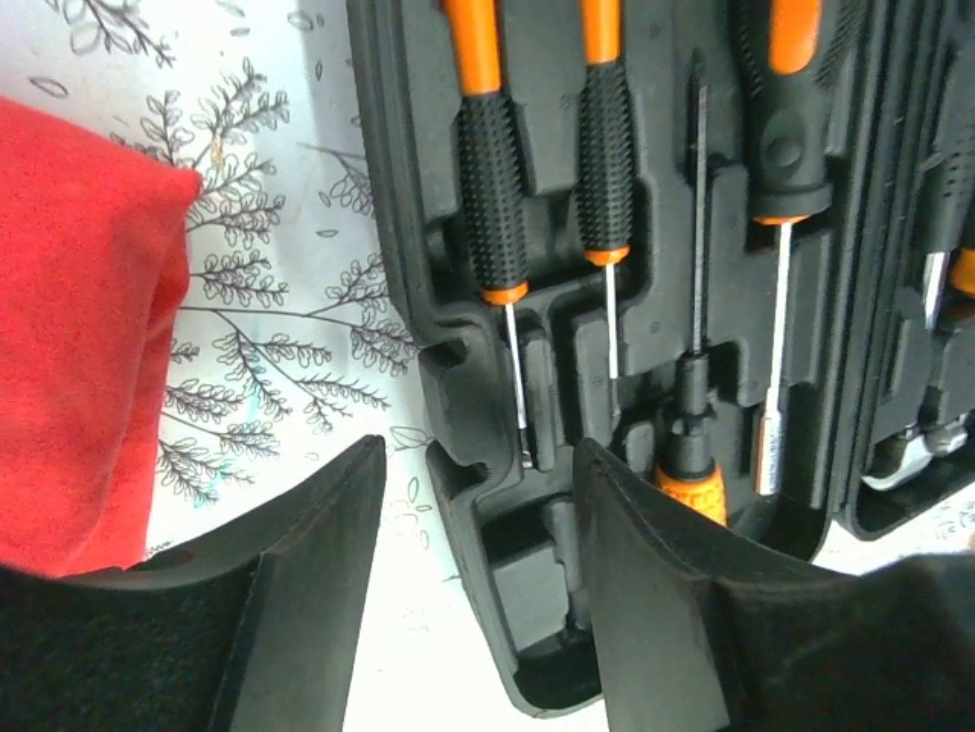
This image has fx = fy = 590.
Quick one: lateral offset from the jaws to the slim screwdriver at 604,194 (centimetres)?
3.1 to the right
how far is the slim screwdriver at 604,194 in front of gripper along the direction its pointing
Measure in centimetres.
4.2
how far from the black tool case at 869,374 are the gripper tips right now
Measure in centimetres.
14.6
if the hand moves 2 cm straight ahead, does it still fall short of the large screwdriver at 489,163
yes
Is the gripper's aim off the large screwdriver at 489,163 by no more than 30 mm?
no
